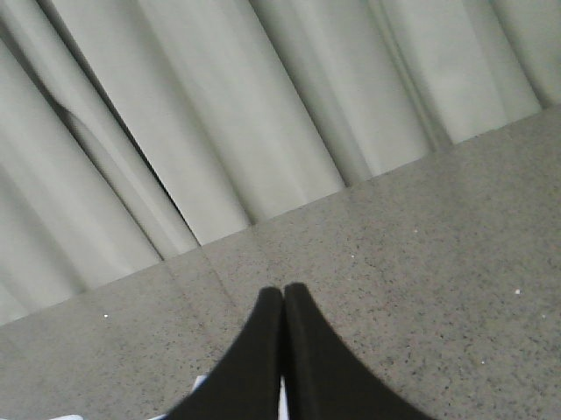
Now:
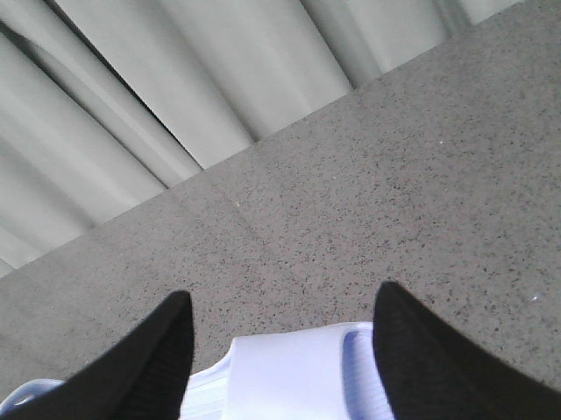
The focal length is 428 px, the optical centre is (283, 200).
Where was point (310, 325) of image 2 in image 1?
hidden
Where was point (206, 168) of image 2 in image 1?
[203, 244]
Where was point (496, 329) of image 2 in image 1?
[446, 387]
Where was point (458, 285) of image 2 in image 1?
[416, 349]
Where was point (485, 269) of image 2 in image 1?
[441, 336]
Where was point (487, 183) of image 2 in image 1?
[452, 265]
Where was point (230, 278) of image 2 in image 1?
[206, 339]
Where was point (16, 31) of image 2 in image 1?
[60, 103]
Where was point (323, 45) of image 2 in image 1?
[322, 146]
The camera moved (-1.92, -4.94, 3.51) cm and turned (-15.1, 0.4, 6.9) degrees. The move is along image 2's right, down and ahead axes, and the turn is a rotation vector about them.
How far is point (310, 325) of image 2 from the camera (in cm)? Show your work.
Match in image 1: hidden, so can't triangulate
Depth by eye ~ 35.3 cm
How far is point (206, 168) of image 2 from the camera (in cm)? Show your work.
Match in image 1: (203, 244)
Lens distortion: small
With the camera's turn undone = (203, 244) rotated by (15.1, -0.4, -6.9) degrees = (199, 140)
Parallax in y = 140 - 168 = -28 px
Pixels from centre = 140 - 200 = -60 px
Depth = (focal length * move down - pixels from centre * move ahead) / parallax = (428 * (-4.94) - (-60) * 3.51) / (-28) = (-2114.32 - (-210.6)) / (-28) = -1903.72 / (-28) = 68.0 cm
